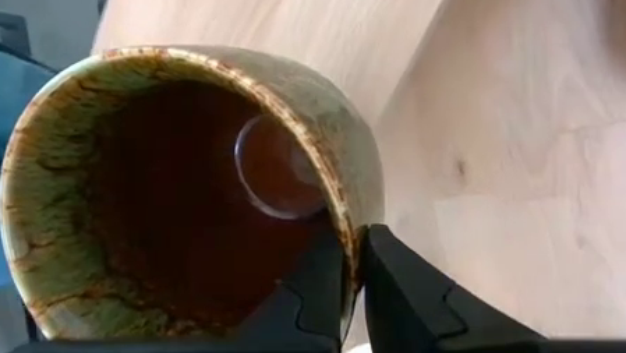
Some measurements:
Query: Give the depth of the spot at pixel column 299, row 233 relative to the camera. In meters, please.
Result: About 0.194 m.
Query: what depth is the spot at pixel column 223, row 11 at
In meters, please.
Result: Somewhere near 0.258 m.
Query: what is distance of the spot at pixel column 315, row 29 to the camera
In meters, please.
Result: The camera is 0.236 m from the spot at pixel column 315, row 29.
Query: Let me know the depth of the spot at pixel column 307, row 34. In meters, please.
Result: 0.238 m.
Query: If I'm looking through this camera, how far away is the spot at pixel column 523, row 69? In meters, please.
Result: 0.326 m from the camera.
